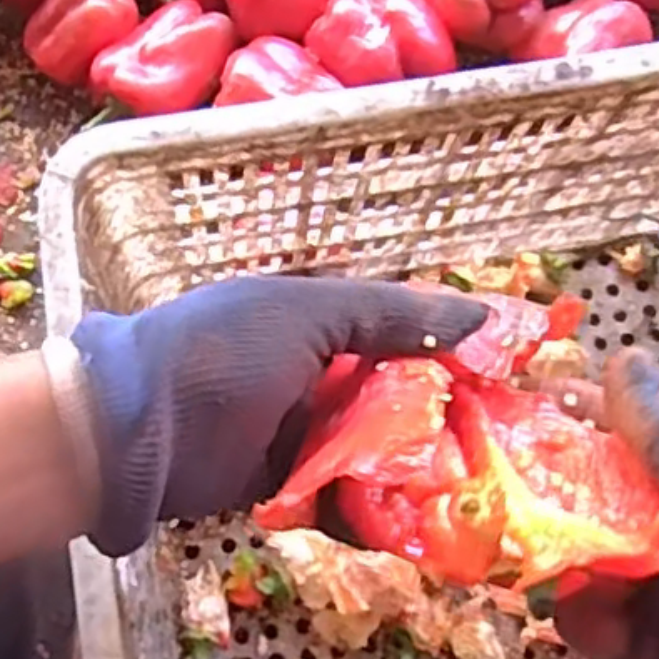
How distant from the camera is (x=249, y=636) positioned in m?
0.654

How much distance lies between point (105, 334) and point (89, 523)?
61mm

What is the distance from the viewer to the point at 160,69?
68.0 centimetres

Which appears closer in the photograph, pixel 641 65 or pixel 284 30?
pixel 641 65

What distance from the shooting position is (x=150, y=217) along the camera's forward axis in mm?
528

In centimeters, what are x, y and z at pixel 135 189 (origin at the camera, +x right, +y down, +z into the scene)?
(-10.3, -7.4, 48.7)

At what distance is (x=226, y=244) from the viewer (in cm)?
60.0

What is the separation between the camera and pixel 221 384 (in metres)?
0.303

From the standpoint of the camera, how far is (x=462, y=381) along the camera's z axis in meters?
0.367

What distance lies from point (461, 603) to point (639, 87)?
1.189ft

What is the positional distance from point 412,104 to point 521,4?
0.286 metres

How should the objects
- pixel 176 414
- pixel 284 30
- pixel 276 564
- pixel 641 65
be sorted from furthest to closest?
pixel 284 30 → pixel 276 564 → pixel 641 65 → pixel 176 414

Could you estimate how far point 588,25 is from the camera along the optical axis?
714 mm

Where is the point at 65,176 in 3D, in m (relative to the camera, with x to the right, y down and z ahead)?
(-0.126, -0.073, 0.434)

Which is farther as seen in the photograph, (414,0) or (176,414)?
(414,0)

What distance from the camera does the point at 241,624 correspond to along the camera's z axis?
0.655 m

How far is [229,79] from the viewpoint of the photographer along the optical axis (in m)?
0.671

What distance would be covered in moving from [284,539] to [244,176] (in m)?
0.266

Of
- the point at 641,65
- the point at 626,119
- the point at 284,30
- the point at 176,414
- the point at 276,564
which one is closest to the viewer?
the point at 176,414

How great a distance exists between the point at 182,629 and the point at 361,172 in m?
0.327

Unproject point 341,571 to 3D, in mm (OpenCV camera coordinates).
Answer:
(6, 156, 629)

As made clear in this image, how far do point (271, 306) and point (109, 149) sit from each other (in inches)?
6.76

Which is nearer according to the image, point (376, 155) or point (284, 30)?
point (376, 155)
